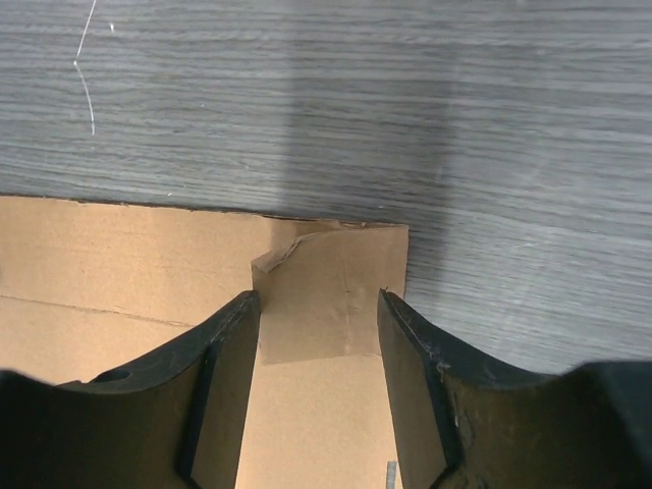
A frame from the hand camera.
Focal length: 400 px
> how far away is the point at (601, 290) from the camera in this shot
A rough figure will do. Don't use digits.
fourteen centimetres
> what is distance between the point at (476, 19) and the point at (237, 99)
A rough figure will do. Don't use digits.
nine centimetres
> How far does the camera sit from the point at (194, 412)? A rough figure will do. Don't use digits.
eight centimetres
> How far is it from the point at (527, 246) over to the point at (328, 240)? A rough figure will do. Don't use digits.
seven centimetres
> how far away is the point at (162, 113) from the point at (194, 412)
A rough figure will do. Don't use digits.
thirteen centimetres
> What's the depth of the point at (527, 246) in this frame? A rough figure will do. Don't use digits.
fourteen centimetres
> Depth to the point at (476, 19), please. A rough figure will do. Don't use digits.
twelve centimetres
